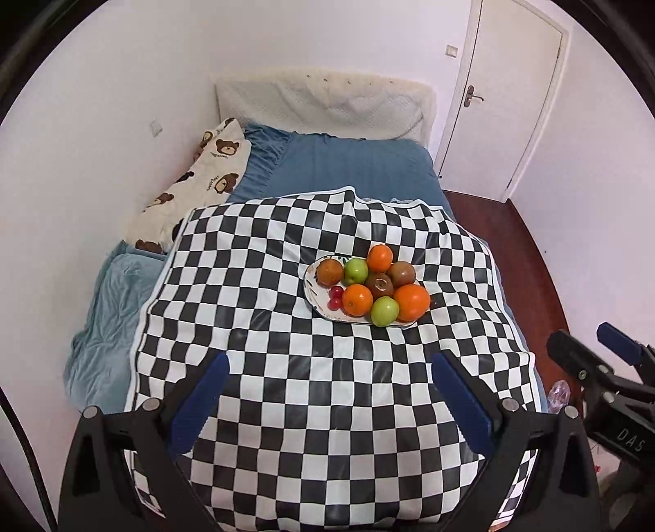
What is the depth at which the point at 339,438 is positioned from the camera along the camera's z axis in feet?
1.138

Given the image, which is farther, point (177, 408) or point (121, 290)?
point (121, 290)

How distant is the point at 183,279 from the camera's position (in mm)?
485

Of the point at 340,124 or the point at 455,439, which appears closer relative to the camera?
the point at 455,439

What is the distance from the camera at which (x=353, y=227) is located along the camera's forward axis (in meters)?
0.550

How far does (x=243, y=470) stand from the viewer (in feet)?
0.997

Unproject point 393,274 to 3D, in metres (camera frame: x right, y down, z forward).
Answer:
(0.140, -0.006, 0.527)

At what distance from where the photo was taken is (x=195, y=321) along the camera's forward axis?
0.431 meters

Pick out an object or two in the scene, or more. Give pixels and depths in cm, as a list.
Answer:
- black-and-white checkered cloth (266, 348): 41.6 cm
- white door (503, 98): 116.8 cm
- cream headboard (323, 102): 139.1 cm
- bear-print pillow (196, 180): 111.7 cm
- white patterned plate (317, 305): 49.3 cm
- blue sheet (348, 172): 127.5 cm

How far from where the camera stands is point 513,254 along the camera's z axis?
161.6cm

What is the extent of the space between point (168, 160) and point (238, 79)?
2.606ft

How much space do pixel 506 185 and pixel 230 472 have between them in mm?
2718

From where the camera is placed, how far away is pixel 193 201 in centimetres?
104.9

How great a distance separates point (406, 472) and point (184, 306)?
0.506 m

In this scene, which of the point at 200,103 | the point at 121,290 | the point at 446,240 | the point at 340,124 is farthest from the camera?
the point at 340,124

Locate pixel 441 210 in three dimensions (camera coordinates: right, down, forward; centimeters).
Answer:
(31.9, -18.8, 63.6)

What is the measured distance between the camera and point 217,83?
1.246 m

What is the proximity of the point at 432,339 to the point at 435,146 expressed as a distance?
1.803 m
